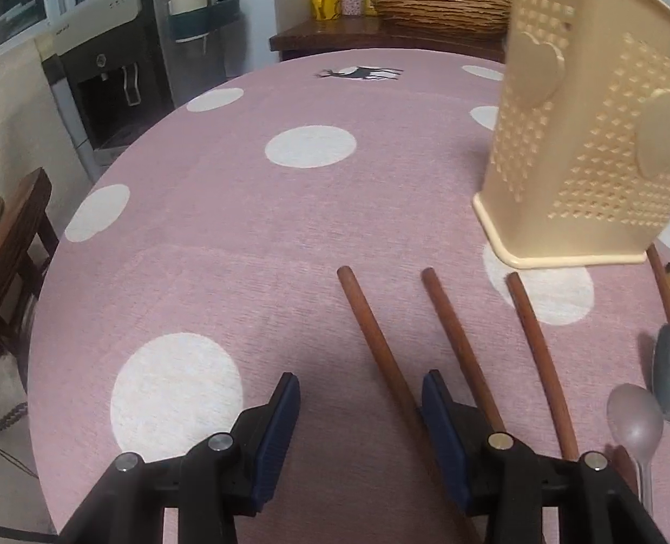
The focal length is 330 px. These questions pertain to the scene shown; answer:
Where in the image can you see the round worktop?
(231,234)

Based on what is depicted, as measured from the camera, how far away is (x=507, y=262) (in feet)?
0.525

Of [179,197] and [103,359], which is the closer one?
[103,359]

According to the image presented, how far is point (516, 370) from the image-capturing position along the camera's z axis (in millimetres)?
124

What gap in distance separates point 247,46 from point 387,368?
89.0 centimetres

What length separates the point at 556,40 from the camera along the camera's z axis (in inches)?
3.16

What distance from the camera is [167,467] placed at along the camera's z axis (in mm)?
69

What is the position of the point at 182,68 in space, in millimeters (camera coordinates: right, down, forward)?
(-351, -461, 587)

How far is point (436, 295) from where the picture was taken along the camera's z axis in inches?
5.88

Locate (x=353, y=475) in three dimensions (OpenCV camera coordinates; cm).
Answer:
(0.5, 7.3, 10.4)

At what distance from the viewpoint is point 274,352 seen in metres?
0.138

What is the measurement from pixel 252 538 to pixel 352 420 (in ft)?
0.203

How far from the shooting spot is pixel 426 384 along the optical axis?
106 millimetres

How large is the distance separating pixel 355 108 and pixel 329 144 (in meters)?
0.077

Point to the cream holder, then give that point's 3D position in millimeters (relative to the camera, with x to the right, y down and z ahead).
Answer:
(599, 159), at (111, -51, 102)

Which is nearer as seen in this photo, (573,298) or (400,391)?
(400,391)

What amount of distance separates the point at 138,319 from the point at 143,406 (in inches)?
1.95

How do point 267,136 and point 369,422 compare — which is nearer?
point 369,422

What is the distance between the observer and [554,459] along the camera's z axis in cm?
6.2
